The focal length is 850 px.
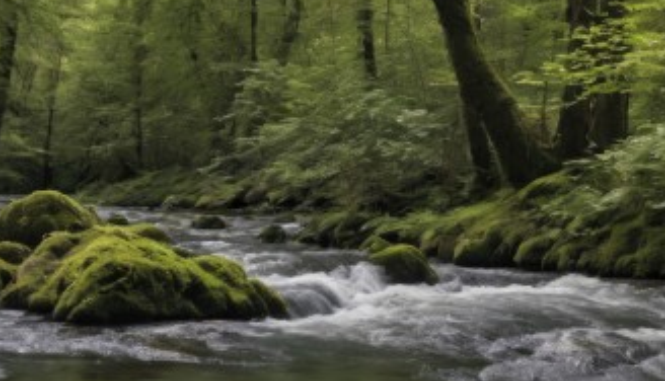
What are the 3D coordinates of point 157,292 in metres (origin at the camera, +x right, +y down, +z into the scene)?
(-1.51, 0.89, 7.66)

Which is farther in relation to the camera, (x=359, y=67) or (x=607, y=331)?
(x=359, y=67)

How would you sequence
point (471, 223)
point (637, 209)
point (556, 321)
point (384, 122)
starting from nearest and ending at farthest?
point (556, 321) → point (637, 209) → point (471, 223) → point (384, 122)

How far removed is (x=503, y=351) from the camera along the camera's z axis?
20.2ft

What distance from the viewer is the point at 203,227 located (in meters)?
17.5

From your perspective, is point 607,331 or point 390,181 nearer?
point 607,331

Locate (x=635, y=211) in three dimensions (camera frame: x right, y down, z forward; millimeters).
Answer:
(3936, 281, 10782)

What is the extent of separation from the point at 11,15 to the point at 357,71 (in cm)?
842

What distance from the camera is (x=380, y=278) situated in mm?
10094

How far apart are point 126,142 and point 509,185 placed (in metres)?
21.5

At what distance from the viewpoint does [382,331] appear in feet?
23.8

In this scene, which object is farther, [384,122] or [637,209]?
[384,122]

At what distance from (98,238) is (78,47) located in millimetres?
23561

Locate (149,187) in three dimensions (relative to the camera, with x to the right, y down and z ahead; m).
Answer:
(-5.95, -0.12, 28.61)

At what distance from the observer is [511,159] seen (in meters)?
12.9

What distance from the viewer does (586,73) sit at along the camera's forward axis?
33.7 ft

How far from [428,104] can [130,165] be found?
17.4m

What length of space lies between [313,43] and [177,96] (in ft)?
24.5

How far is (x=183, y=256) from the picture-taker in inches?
356

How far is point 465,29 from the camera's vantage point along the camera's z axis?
1270 cm

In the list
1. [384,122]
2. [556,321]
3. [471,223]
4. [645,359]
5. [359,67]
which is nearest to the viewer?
[645,359]

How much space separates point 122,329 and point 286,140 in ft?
43.9

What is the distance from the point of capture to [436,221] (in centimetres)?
1366
